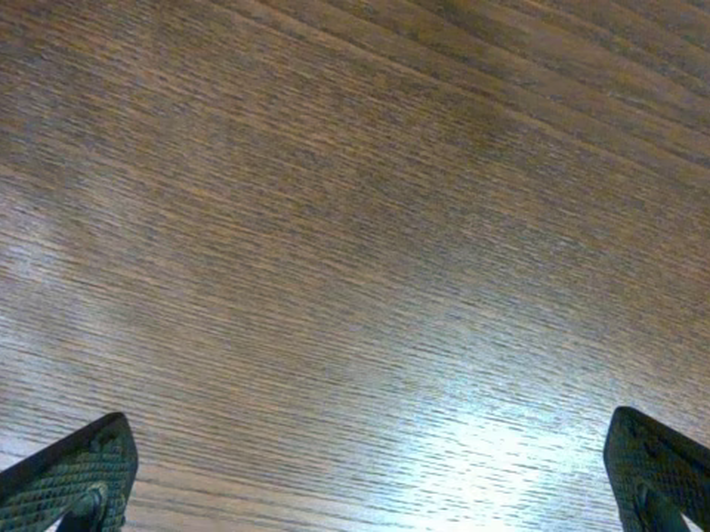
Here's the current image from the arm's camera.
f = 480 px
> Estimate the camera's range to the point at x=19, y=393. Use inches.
6.0 inches.
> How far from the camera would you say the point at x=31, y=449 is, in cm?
15.9 centimetres.
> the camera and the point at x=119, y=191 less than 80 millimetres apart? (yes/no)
No.
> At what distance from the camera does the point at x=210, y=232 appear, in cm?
13.4 centimetres.
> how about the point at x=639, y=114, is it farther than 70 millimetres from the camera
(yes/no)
Yes.
